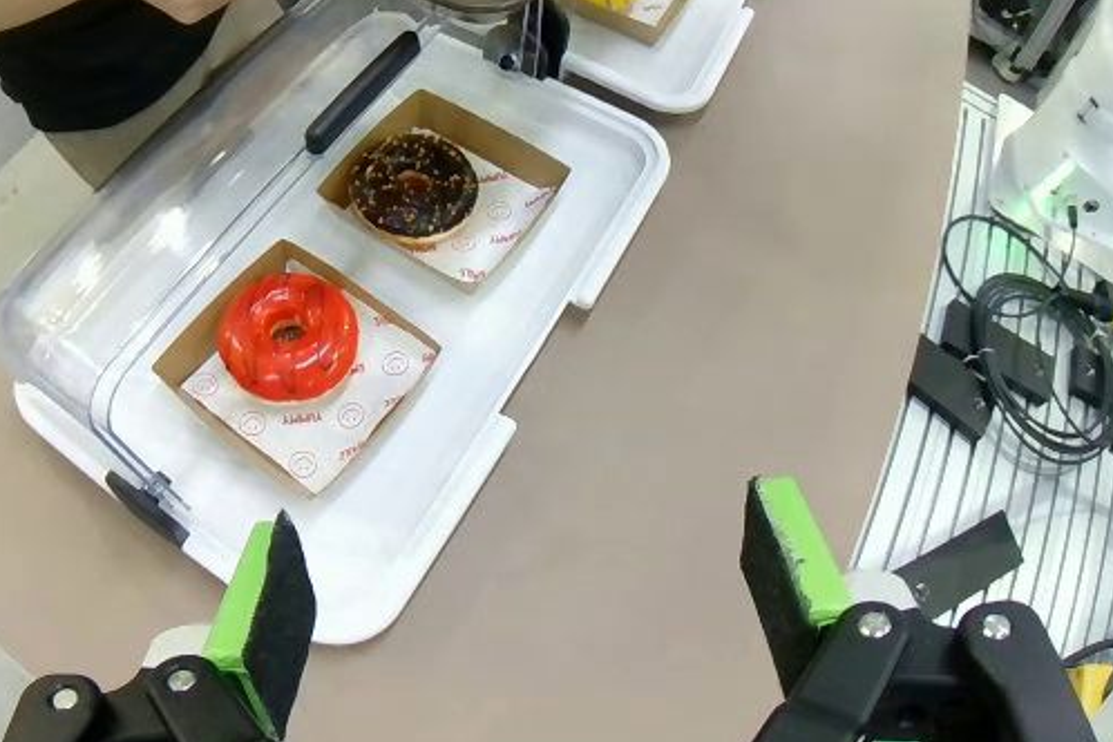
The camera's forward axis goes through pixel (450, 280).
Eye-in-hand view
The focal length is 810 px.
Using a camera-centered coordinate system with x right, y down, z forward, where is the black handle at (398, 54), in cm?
[-2.6, -11.8, 41.7]
